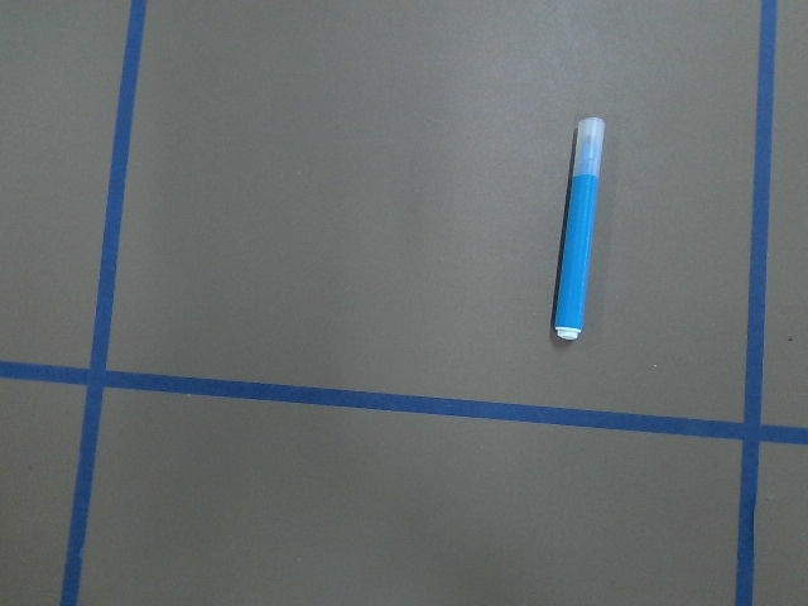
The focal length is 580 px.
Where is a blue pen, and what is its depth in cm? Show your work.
Position in the image: (571, 308)
Edge pixels: (567, 338), (591, 117)
Size in pixels = √((591 − 567)² + (338 − 117)²) = 222 px
Real size ≈ 13.4 cm
Distance from the camera = focal length × real size / size in pixels = 580 × 13.4 / 222 = 35.0 cm
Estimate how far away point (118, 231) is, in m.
0.360
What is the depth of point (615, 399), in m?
0.348
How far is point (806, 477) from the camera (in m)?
0.342
